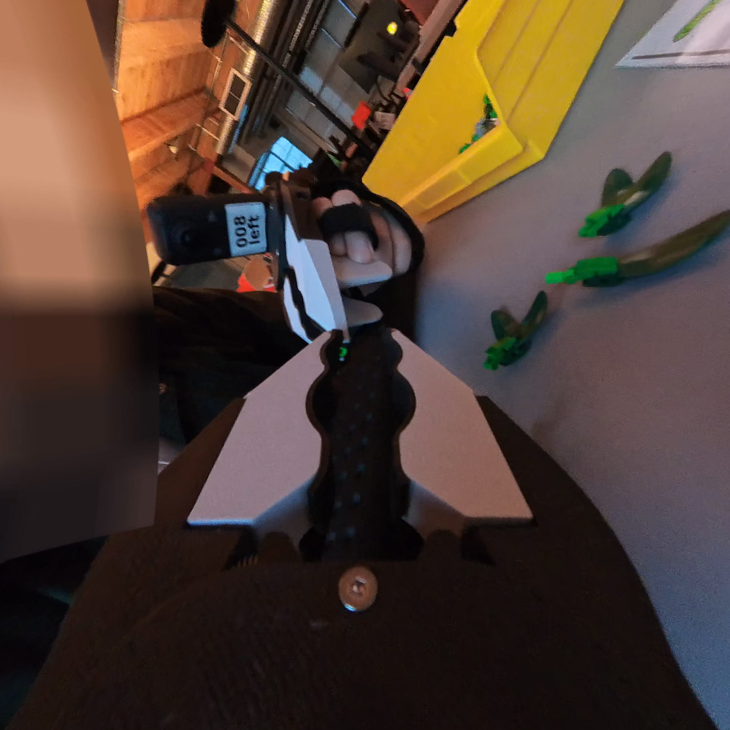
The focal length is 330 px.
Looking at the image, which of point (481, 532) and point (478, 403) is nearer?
point (481, 532)

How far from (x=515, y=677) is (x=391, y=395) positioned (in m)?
0.220

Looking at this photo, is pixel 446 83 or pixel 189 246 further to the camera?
pixel 446 83

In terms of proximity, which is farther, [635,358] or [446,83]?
[446,83]

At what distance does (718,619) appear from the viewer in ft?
0.299

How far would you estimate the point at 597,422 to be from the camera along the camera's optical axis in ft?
0.465

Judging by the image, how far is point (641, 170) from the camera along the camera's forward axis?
18.8 cm

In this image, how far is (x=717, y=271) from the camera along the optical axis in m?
0.131

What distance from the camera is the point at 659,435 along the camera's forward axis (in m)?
0.121

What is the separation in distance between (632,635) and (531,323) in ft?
0.536

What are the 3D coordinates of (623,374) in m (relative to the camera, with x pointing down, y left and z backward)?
(0.004, -0.111, -0.142)

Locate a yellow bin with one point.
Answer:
(481, 96)

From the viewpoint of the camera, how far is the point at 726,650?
8.7 centimetres

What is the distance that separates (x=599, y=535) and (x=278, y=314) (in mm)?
446

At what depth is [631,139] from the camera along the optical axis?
207 mm

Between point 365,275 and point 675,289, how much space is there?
144 mm

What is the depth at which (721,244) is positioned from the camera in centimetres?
13.5

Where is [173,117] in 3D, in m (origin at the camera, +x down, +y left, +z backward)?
(-3.616, 2.789, -4.703)
